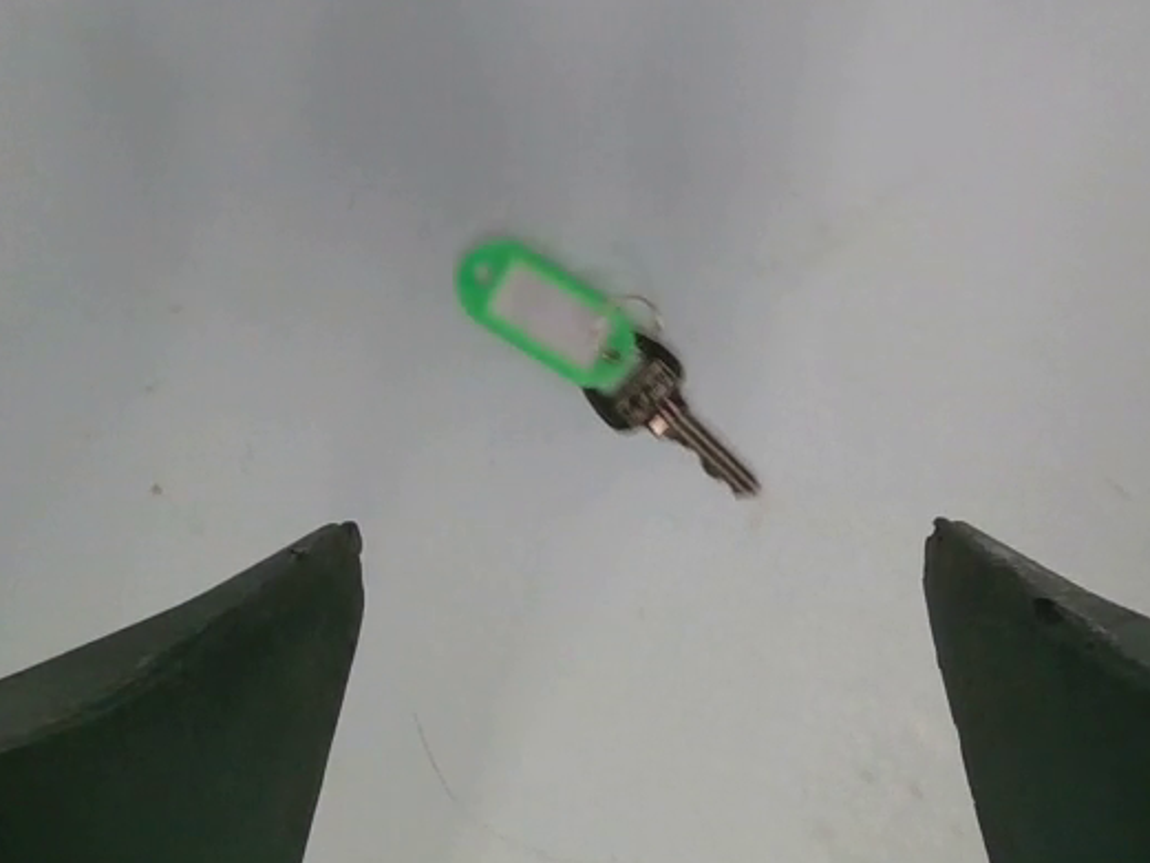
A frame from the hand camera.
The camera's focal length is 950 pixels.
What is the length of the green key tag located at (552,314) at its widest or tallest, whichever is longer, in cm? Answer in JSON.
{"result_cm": 5.1}

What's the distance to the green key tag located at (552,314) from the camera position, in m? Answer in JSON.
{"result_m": 0.240}

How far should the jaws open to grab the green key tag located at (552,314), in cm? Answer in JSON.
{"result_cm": 2.2}

